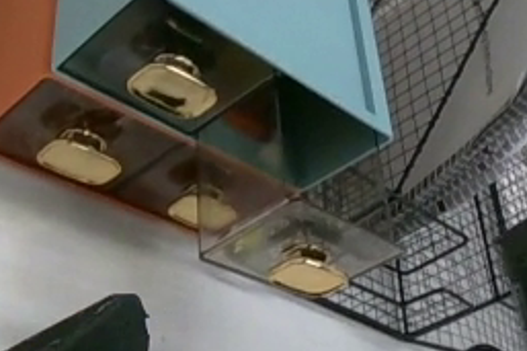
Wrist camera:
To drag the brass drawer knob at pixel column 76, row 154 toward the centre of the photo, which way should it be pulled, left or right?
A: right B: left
A

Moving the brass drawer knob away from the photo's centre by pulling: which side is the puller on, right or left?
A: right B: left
B

